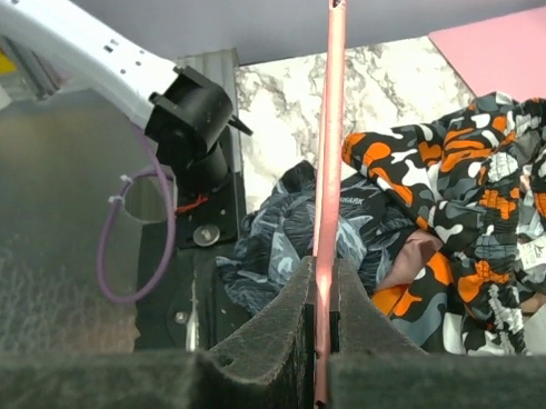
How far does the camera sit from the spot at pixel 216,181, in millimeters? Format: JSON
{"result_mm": 592}

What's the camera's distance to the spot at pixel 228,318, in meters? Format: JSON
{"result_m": 0.500}

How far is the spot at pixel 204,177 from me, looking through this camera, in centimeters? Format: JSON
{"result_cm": 57.9}

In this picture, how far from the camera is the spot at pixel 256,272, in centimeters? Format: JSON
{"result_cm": 44.8}

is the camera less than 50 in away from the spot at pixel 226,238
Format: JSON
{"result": true}

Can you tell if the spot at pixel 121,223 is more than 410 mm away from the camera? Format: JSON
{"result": true}

